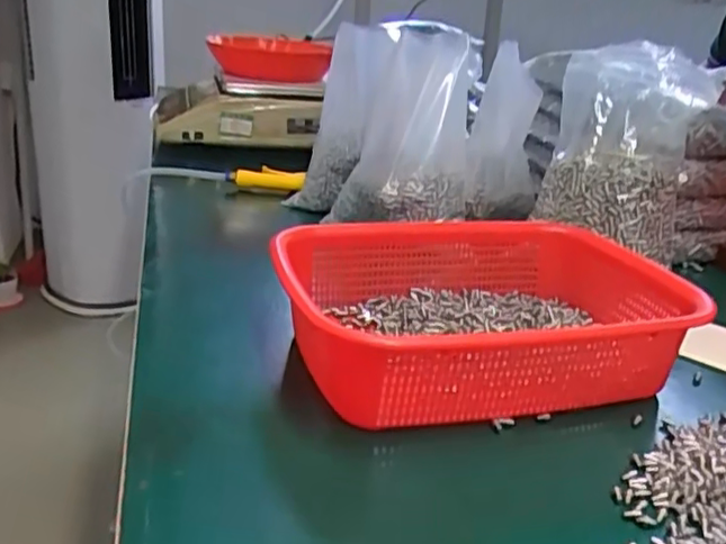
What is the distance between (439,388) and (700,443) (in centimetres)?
16.5

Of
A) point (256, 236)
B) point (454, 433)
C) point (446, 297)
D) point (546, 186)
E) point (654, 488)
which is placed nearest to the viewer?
point (654, 488)

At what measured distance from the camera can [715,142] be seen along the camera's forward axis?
2.353 ft

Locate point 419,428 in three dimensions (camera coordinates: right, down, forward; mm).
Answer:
(35, 98, 437)

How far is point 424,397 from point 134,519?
0.173m

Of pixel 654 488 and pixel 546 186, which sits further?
pixel 546 186

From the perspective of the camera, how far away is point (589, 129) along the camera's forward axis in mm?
683

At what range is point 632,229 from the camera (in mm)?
646

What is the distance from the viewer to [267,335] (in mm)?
553

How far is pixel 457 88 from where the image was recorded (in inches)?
27.85

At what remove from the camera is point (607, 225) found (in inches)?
25.63

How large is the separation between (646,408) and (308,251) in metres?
0.272

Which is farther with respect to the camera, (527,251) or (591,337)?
(527,251)

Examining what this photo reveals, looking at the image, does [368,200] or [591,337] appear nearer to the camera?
[591,337]

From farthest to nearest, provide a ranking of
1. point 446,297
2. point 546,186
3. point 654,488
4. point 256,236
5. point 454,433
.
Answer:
1. point 256,236
2. point 546,186
3. point 446,297
4. point 454,433
5. point 654,488

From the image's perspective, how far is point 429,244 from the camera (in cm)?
59.2

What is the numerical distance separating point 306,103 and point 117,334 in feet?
2.259

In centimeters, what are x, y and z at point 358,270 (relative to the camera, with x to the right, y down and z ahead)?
(-0.4, -0.1, 58.9)

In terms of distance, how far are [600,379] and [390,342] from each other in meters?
0.163

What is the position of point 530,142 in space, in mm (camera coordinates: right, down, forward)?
(225, -174, 936)

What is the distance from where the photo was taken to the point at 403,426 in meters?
0.431

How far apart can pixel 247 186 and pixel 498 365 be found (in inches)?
24.60

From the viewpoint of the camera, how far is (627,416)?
0.467 m
